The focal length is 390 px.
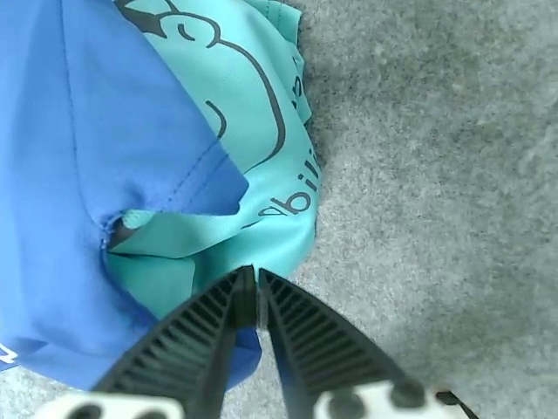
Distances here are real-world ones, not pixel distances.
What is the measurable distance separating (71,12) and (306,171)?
0.103 metres

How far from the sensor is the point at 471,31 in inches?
8.21

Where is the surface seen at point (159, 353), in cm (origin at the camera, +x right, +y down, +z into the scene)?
(-2.5, 3.1, 8.4)

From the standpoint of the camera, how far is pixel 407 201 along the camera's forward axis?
0.229m

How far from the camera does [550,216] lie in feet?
0.737

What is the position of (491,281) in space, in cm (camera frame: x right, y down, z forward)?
(12.7, 4.2, 23.5)

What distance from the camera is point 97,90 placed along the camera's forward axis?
0.414ft

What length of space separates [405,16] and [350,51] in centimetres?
3.3

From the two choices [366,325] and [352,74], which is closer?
[352,74]

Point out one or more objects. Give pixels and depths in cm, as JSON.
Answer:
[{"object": "teal shirt", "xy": [254, 114], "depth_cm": 15.2}, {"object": "blue shirt", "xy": [71, 175], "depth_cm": 11.8}]

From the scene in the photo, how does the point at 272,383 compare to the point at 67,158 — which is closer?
the point at 67,158

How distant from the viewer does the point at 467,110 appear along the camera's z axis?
0.217 meters

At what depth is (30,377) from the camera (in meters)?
0.277

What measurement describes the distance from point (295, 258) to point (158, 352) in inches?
5.17

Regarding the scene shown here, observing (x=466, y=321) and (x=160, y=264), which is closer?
(x=160, y=264)

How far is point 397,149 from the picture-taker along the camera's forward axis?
224mm

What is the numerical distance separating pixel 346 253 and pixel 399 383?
16.7 centimetres

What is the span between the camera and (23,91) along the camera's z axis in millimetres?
129
